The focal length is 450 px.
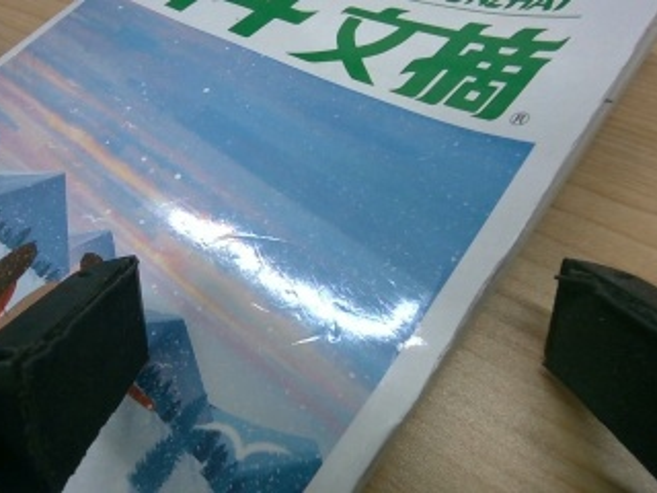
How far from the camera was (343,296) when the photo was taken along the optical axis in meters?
0.092

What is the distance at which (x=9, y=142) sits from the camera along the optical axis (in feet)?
0.432

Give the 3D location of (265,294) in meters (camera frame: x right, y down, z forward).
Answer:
(-0.014, 0.010, 0.096)

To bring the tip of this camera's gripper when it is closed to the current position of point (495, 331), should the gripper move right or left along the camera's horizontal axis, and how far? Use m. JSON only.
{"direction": "right", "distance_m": 0.035}

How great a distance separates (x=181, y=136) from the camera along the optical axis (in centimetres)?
12.3

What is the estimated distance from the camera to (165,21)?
0.497ft

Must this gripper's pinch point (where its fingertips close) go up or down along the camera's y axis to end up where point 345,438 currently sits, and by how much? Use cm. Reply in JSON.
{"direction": "down", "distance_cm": 2.8}

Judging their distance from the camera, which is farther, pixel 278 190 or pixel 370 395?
pixel 278 190

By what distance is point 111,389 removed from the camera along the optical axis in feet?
0.230

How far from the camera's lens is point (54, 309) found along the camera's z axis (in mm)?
63

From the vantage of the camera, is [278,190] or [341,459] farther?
[278,190]

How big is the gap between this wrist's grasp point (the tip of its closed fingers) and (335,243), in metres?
0.016

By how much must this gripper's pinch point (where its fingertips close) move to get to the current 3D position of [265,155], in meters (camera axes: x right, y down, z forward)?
(-0.020, -0.030, 0.002)

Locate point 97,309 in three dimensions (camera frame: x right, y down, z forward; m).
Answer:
(-0.035, 0.009, 0.066)

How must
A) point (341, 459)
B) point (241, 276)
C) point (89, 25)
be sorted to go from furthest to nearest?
1. point (89, 25)
2. point (241, 276)
3. point (341, 459)

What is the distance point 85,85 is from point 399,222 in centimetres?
11.3

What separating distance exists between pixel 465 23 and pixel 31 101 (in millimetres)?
135

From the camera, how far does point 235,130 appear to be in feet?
0.396

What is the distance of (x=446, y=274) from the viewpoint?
3.50 inches

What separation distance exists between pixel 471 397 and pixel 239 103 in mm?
97

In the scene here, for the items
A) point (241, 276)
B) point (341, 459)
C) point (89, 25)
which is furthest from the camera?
point (89, 25)

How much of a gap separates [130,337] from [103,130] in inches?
3.14

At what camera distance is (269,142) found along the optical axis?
0.116 metres

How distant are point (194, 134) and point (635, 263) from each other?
0.380 feet

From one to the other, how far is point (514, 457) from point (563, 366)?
2.4 centimetres

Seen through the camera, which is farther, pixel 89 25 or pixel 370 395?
pixel 89 25

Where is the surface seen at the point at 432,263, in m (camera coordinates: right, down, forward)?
(0.021, 0.003, 0.091)
